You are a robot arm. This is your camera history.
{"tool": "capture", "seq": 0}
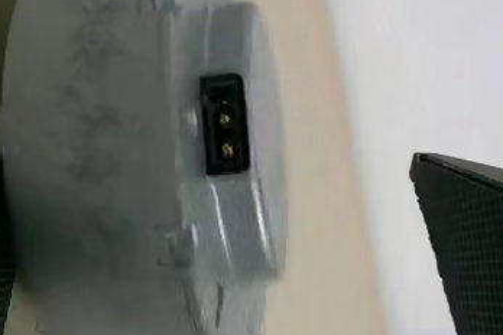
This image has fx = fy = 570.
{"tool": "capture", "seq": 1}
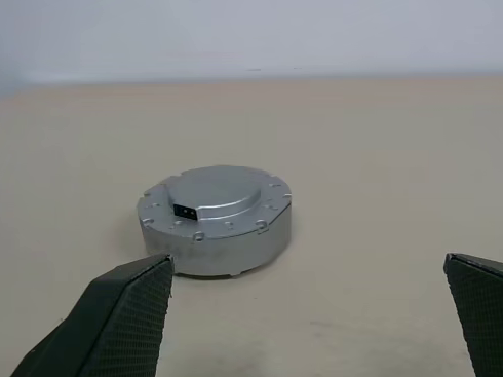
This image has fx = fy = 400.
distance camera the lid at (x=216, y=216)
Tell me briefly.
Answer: 21.7 centimeters.
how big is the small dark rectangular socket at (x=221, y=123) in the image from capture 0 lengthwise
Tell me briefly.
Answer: close to 1.4 centimeters
